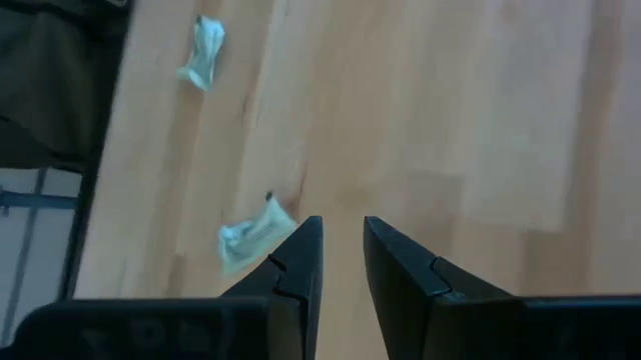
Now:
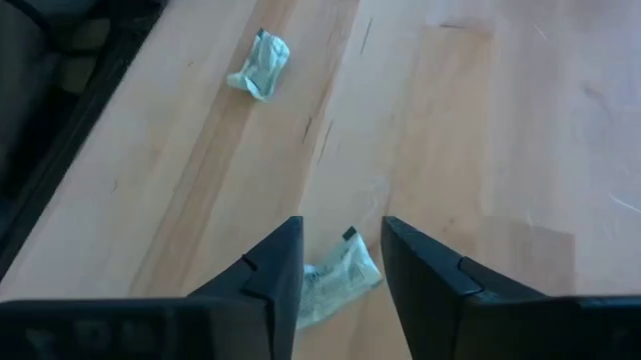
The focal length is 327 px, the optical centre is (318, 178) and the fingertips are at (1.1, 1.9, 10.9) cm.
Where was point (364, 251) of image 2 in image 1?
[277, 209]
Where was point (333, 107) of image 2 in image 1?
[261, 84]
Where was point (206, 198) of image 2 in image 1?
[180, 175]
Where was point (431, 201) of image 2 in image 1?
[339, 160]
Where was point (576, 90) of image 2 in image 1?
[494, 18]
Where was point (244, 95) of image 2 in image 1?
[191, 86]
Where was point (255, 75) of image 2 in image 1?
[198, 64]
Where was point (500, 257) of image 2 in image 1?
[395, 206]
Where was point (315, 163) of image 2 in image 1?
[251, 138]
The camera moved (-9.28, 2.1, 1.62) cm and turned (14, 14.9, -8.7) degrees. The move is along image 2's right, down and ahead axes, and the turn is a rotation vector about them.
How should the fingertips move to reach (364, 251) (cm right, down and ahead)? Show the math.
Match in image 1: (277, 209)
Lens distortion: small
Without the rotation = (277, 209) rotated by (-14, -14.9, 8.7) degrees = (169, 284)
Parallax in x = 169 - 364 = -195 px
Pixels from centre = 169 - 318 = -149 px
Depth = (focal length * move right - pixels from centre * move ahead) / parallax = (327 * (-9.28) - (-149) * 1.62) / (-195) = (-3034.56 - (-241.38)) / (-195) = -2793.18 / (-195) = 14.3 cm
Right of the camera = (x - centre x) * depth / focal length = (364 - 318) * 14.3 / 327 = 2.0 cm
Down from the camera = (y - centre y) * depth / focal length = (251 - 178) * 14.3 / 327 = 3.2 cm
Offset = (right, down, depth) - fingertips = (2.0, 3.2, 14.3) - (1.1, 1.9, 10.9) = (0.9, 1.3, 3.4) cm
Between the fingers? no
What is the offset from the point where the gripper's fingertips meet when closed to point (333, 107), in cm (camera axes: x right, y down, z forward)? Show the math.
Match in image 1: (261, 84)
Lens distortion: small
Without the rotation = (261, 84) rotated by (-14, -14.9, 8.7) degrees = (182, 148)
Parallax in x = 182 - 333 = -151 px
Pixels from centre = 182 - 318 = -136 px
Depth = (focal length * move right - pixels from centre * move ahead) / parallax = (327 * (-9.28) - (-136) * 1.62) / (-151) = (-3034.56 - (-220.32)) / (-151) = -2814.24 / (-151) = 18.6 cm
Right of the camera = (x - centre x) * depth / focal length = (333 - 318) * 18.6 / 327 = 0.9 cm
Down from the camera = (y - centre y) * depth / focal length = (107 - 178) * 18.6 / 327 = -4.0 cm
Offset = (right, down, depth) - fingertips = (0.9, -4.0, 18.6) - (1.1, 1.9, 10.9) = (-0.2, -5.9, 7.7) cm
Between the fingers? no
